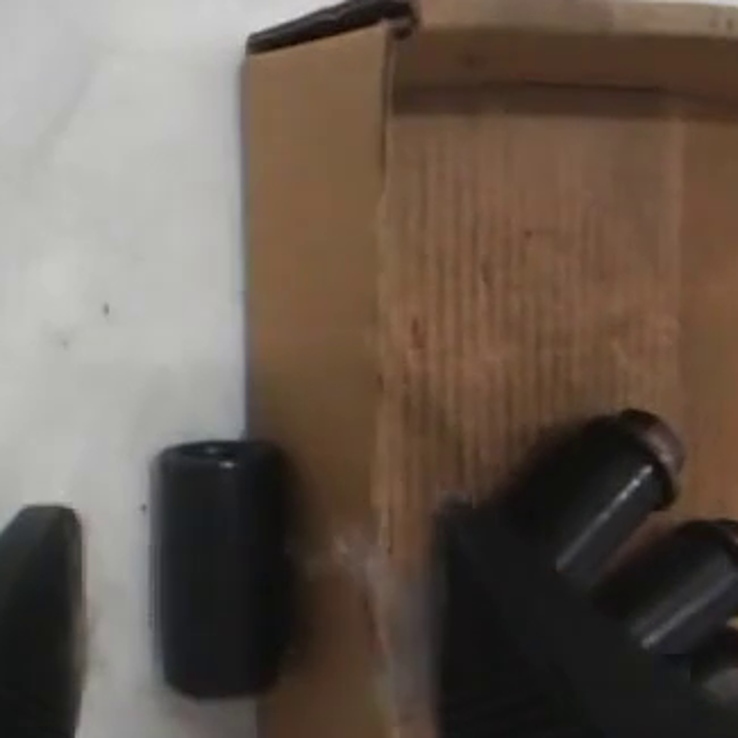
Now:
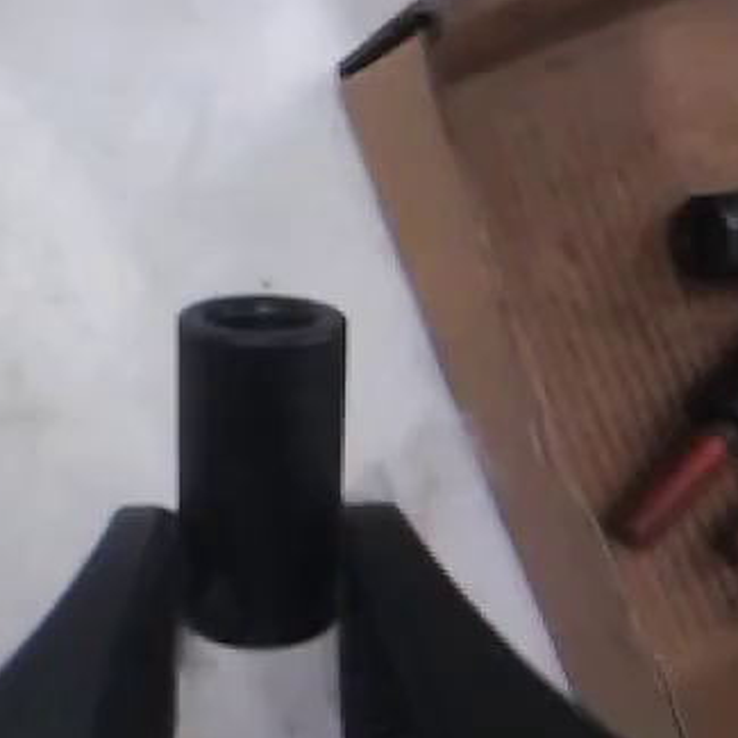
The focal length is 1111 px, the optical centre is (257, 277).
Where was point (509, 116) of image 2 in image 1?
[404, 187]
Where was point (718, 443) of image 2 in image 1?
hidden
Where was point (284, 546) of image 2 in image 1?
moved
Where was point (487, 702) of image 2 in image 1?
on the gripper
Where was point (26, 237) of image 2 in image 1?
out of view
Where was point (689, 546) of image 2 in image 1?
hidden
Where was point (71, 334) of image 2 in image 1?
out of view
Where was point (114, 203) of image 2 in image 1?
out of view
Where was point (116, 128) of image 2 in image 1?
out of view
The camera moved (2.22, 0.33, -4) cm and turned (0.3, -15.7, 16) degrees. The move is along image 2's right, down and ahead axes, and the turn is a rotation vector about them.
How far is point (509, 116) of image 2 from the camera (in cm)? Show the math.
Same point in image 1: (404, 187)
Lens distortion: small
With the camera's turn undone = (404, 187) rotated by (-0.3, 15.7, -16) degrees = (696, 102)
Disparity in x = 696 - 509 = 187 px
Pixels from centre = 696 - 257 = 439 px
Depth = (focal length · move right - pixels from centre · move ahead) / disparity = (1111 · 2.22 - 439 · (-4)) / 187 = (2466.42 - (-1756)) / 187 = 4222.42 / 187 = 22.6 cm
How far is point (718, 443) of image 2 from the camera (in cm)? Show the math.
Same point in image 1: hidden, so can't triangulate
Estimated depth ≈ 22.2 cm
